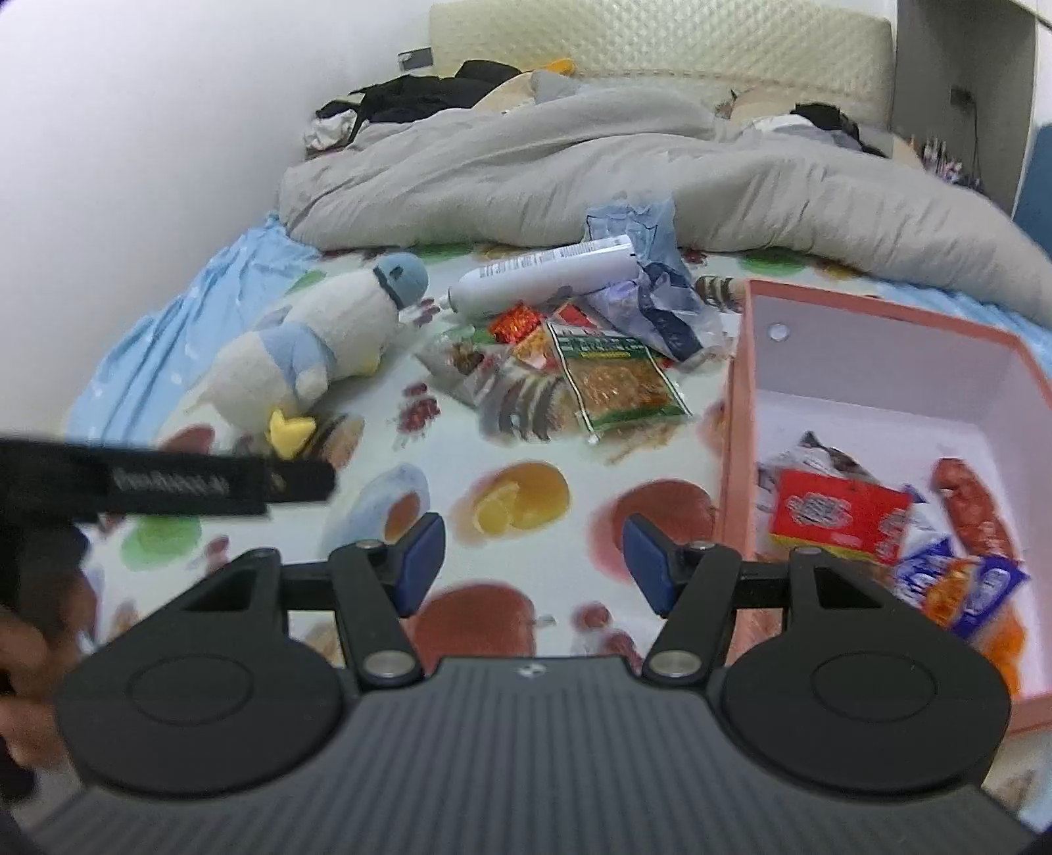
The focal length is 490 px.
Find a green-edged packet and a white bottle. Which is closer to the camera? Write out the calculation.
Green-edged packet: pixel (612, 382), depth ≈ 44.8 cm
White bottle: pixel (546, 270), depth ≈ 53.6 cm
Depths: 44.8 < 53.6
Closer to the camera: green-edged packet
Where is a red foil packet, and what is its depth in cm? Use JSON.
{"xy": [520, 323], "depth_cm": 52.9}
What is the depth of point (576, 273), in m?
0.533
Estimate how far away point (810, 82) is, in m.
1.292
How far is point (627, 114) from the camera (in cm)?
74.7
